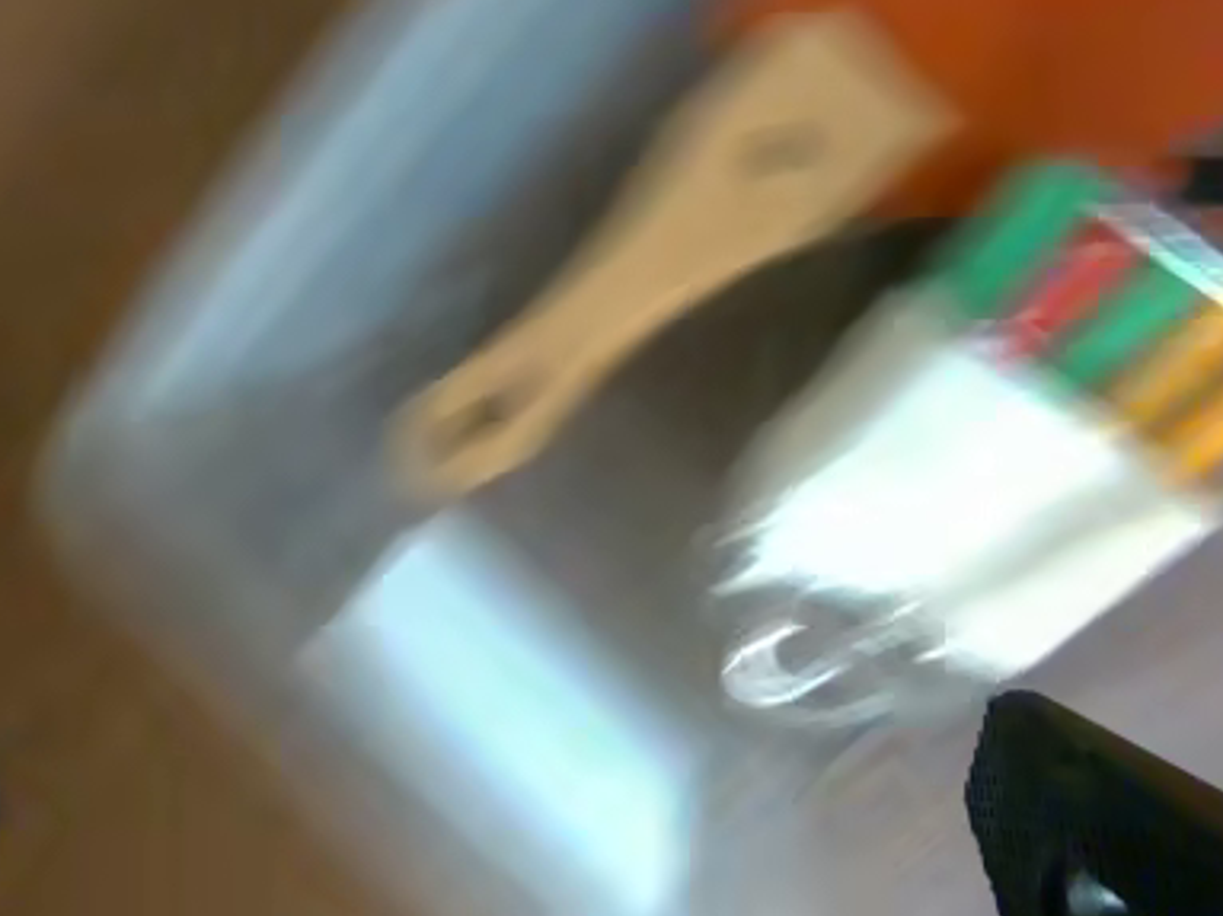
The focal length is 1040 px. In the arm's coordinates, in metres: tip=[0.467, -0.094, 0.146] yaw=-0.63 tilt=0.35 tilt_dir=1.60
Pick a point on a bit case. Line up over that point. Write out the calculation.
Bit case: at (1029, 432)
Where the gripper would land: (627, 416)
Error right in the picture ≈ 0.073 m
Error up in the picture ≈ 0.011 m
Picture right, in the arm's axes = (cos(yaw), sin(yaw)) = (cos(-0.63), sin(-0.63)) = (0.808, -0.589)
Picture up, in the arm's axes = (-sin(yaw), cos(yaw)) = (0.589, 0.808)
Move = error right × picture right + error up × picture up = 0.073 × (0.808, -0.589) + 0.011 × (0.589, 0.808) = (0.065, -0.034) m
Goal = tip + move = (0.467, -0.094) + (0.065, -0.034) = (0.532, -0.128) m
Length of the move = √(0.065² + (-0.034)²) = 0.073 m
Lined up before the move (within 0.02 m)? 0.073 ≥ 0.02, so no
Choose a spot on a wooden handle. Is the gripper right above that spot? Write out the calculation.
Wooden handle: at (662, 272)
Where the gripper would land: (627, 416)
Error right in the picture ≈ 0.008 m
Error up in the picture ≈ 0.036 m
Picture right, in the arm's axes = (cos(yaw), sin(yaw)) = (cos(-0.63), sin(-0.63)) = (0.808, -0.589)
Picture up, in the arm's axes = (-sin(yaw), cos(yaw)) = (0.589, 0.808)
Move = error right × picture right + error up × picture up = 0.008 × (0.808, -0.589) + 0.036 × (0.589, 0.808) = (0.028, 0.024) m
Goal = tip + move = (0.467, -0.094) + (0.028, 0.024) = (0.495, -0.070) m
Length of the move = √(0.028² + 0.024²) = 0.037 m
Lined up (within 0.02 m)? 0.037 ≥ 0.02, so no
